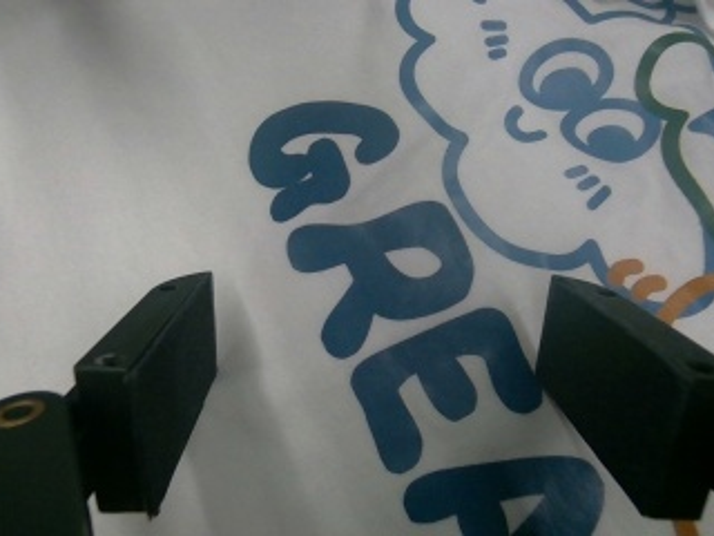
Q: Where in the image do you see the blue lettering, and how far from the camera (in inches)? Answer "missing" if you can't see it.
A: (x=447, y=293), 4.4 in
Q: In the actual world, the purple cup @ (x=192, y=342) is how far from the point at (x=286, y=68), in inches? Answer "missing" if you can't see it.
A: missing
